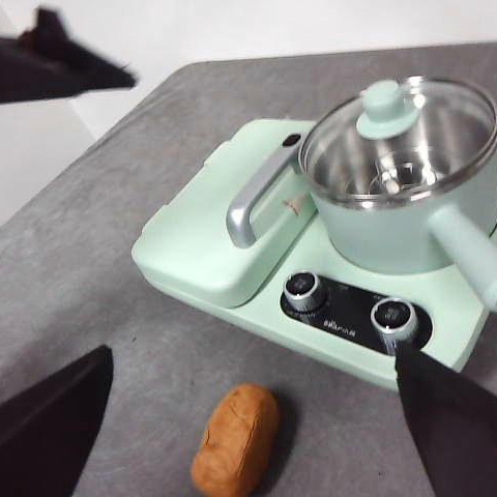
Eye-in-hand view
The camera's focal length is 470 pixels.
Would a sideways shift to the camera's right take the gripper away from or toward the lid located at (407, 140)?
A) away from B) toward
B

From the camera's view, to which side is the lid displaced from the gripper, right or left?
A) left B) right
B

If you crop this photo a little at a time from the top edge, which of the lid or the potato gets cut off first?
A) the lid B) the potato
A

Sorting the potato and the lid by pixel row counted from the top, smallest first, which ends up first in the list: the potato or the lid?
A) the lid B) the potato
A

